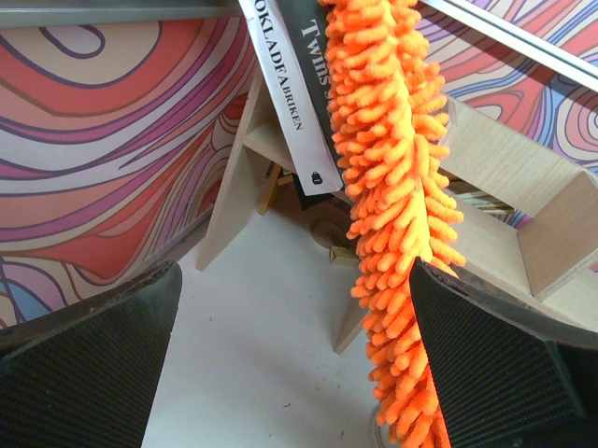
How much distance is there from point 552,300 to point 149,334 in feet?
1.456

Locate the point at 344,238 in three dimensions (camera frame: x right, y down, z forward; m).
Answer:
(0.094, 0.031, 0.766)

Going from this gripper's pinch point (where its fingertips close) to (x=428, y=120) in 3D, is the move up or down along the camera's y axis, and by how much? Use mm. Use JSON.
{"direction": "up", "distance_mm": 81}

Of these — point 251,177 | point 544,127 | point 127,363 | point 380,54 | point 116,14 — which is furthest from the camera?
point 544,127

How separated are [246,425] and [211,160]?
414 millimetres

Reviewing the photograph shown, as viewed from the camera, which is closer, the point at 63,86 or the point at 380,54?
the point at 380,54

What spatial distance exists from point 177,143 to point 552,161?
0.485 metres

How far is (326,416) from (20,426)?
0.471 meters

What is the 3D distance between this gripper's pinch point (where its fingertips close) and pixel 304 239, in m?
0.575

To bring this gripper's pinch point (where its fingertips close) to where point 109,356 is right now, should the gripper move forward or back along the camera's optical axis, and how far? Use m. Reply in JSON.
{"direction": "back", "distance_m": 0.057}

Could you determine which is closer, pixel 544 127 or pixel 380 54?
pixel 380 54

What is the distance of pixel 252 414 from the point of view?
1.458 feet

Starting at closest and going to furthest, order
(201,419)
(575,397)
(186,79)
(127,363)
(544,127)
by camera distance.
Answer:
(575,397)
(127,363)
(201,419)
(186,79)
(544,127)

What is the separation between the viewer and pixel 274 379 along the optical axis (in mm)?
488

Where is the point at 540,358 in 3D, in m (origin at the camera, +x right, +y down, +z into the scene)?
(0.046, 0.026, 0.069)

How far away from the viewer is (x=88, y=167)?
1.251 ft

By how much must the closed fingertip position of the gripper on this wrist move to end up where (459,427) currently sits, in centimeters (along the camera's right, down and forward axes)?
(4.8, 4.1, -4.5)

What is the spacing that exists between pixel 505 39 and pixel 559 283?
1.451ft

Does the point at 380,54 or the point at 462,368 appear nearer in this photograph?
the point at 462,368

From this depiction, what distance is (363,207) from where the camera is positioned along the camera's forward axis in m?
0.236

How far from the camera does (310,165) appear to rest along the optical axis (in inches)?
14.13

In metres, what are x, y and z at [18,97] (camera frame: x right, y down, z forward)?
(-0.212, -0.095, 0.274)

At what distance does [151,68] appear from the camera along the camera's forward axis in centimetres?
38.4

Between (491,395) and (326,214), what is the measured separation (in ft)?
2.377

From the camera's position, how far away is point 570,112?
0.663 m

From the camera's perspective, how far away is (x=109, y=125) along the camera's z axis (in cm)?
37.6

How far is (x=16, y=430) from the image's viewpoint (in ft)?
0.218
